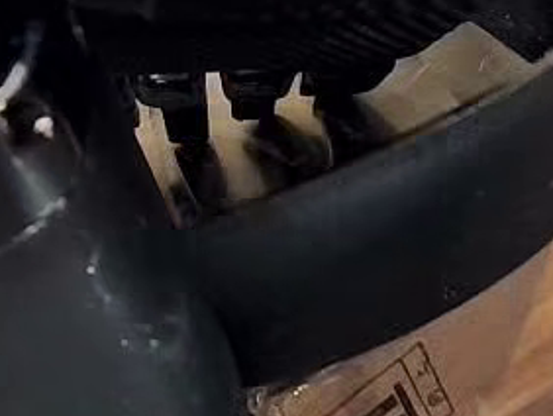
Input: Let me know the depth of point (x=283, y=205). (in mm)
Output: 76
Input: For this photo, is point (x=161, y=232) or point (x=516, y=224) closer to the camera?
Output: point (x=161, y=232)
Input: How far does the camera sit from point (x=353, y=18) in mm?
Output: 65
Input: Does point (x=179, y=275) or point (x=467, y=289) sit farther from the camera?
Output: point (x=467, y=289)
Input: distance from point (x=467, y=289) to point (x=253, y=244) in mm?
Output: 35
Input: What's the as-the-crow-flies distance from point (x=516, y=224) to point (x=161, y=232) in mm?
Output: 55
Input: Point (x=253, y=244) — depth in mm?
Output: 75
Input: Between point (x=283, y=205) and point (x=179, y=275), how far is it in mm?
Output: 19
